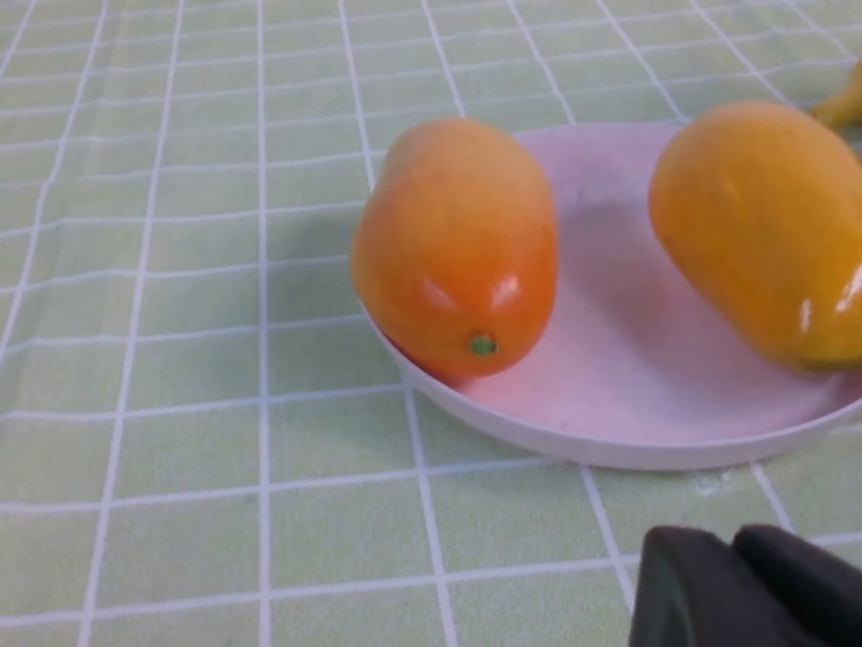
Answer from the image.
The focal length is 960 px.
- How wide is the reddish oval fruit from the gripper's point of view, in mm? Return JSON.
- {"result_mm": 66}
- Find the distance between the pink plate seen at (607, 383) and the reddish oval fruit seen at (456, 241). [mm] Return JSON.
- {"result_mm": 73}
